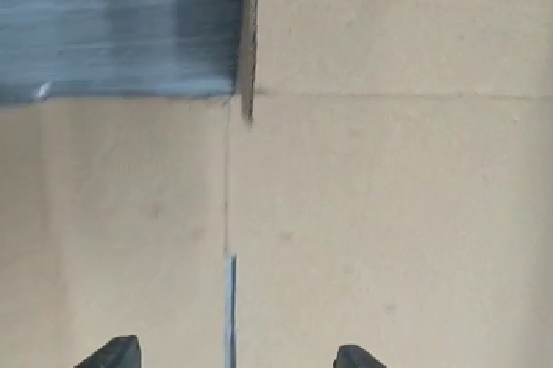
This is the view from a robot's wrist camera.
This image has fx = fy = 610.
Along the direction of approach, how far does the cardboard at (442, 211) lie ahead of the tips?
11.2 cm
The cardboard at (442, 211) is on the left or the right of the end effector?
Right
